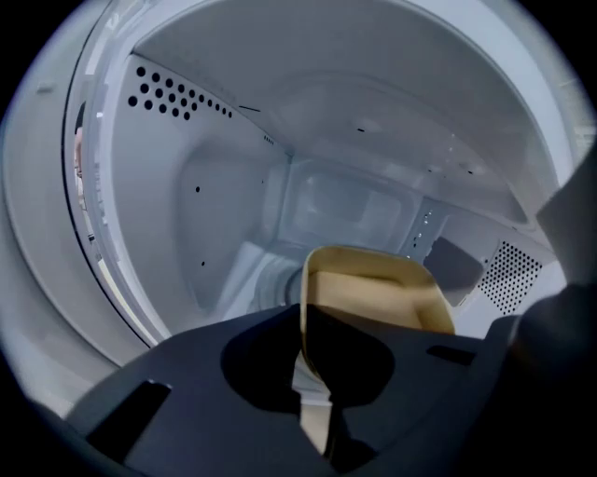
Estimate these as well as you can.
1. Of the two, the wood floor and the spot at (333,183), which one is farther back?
Not in the image.
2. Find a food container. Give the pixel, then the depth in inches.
(374,293), 5.7 inches
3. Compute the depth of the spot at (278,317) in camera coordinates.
3.3 inches.
